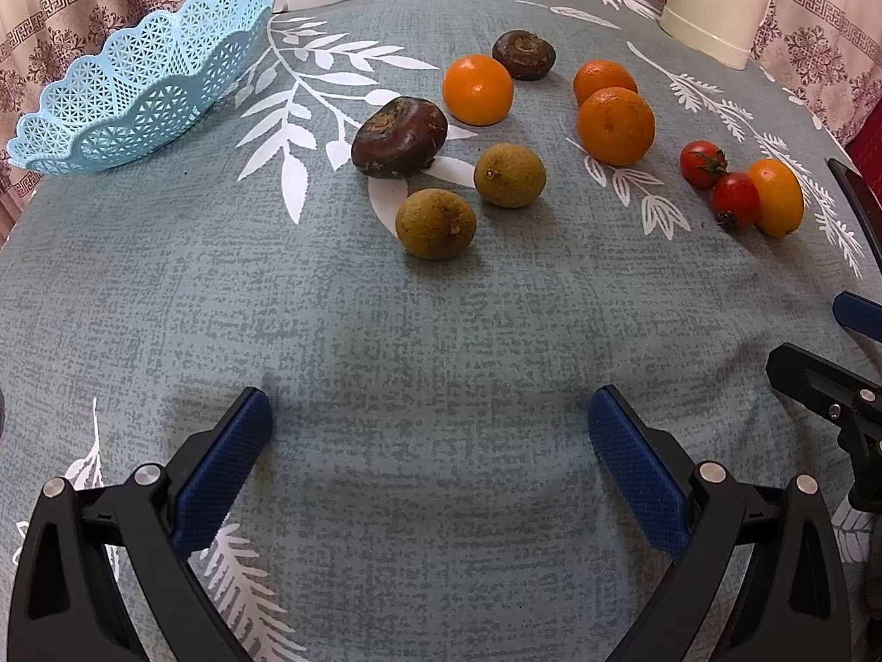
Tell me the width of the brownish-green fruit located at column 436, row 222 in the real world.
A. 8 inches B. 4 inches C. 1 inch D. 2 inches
C.

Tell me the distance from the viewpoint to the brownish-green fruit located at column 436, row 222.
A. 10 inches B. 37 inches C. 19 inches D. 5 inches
D.

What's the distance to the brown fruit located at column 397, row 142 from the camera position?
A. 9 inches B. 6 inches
B.

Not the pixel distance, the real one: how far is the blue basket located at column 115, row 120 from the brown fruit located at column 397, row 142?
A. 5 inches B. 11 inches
A.

